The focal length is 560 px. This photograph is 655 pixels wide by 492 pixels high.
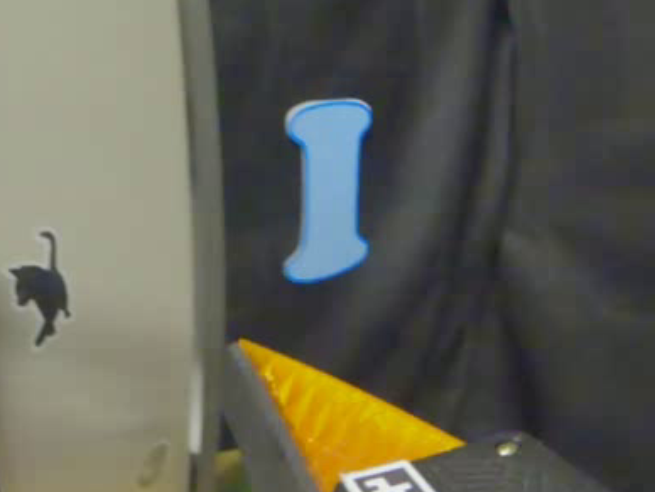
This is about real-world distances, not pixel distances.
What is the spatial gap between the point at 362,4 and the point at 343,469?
0.856 meters

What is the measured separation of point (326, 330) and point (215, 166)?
2.081 feet

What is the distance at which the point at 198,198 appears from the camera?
1.101 feet

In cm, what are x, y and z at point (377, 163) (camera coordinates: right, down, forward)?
(8.5, -14.7, 89.0)

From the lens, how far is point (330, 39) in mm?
787

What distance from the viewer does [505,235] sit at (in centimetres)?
111.7

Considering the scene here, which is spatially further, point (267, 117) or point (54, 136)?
point (267, 117)

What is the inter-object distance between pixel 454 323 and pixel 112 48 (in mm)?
999

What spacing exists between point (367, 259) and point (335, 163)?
19.8 cm

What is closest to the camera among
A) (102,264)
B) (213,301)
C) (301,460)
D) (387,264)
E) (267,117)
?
(301,460)

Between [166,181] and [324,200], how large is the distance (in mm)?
555

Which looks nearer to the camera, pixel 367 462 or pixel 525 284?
pixel 367 462

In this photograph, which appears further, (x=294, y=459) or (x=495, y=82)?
(x=495, y=82)

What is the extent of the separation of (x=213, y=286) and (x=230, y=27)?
0.506 meters

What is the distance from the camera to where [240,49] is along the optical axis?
71.1 cm

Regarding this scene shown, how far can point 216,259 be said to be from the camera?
1.157 feet

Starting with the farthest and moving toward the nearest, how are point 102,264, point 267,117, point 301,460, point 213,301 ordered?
point 267,117 > point 213,301 > point 102,264 > point 301,460

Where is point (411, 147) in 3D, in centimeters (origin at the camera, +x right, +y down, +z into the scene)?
(15.0, -17.9, 92.3)

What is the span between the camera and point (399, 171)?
92.0 cm

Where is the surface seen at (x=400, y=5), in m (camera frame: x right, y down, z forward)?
(0.157, -0.441, 0.853)

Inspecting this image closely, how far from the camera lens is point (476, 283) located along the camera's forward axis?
1.114 meters

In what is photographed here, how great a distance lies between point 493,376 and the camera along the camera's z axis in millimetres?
1165

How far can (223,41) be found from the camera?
69.4cm
